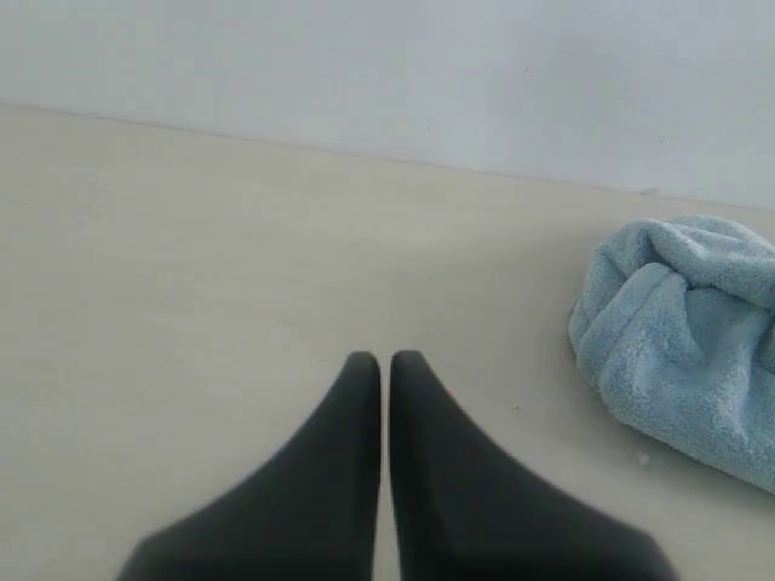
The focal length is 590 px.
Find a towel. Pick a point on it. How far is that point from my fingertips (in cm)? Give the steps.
Where the fingertips would meet: pixel (393, 422), depth ≈ 12.0 cm
Towel: pixel (684, 340), depth ≈ 34.4 cm
Ahead = object depth − fingertip depth = 34.4 − 12.0 = 22.4 cm
Right of the fingertips ≈ 17.0 cm
Down from the fingertips ≈ 1.2 cm
Total distance = √(ahead² + right² + down²) = √(22.4² + 17.0² + 1.2²) = 28.1 cm
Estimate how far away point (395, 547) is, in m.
0.28
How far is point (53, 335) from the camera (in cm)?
37.5
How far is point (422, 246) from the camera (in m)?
0.53
